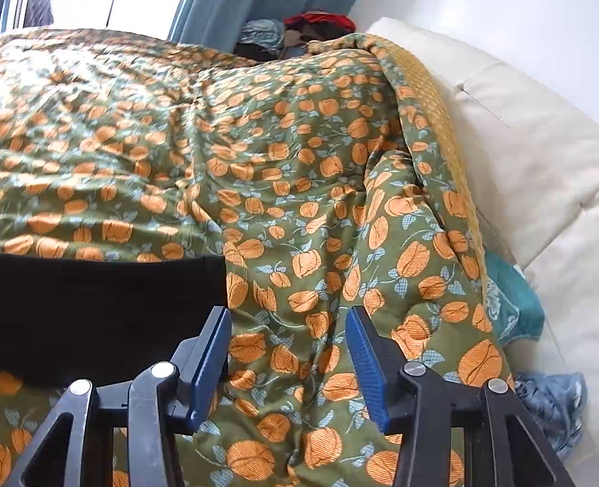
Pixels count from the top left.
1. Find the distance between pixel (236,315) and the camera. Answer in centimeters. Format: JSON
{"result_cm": 33.3}
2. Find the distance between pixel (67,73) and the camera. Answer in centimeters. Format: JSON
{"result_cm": 57.9}
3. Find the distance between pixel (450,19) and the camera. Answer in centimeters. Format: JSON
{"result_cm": 89.7}
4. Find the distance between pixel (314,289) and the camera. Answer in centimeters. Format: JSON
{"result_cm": 40.1}
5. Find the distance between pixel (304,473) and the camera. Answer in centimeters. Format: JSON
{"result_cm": 22.9}
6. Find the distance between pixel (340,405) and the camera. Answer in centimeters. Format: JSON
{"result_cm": 28.1}
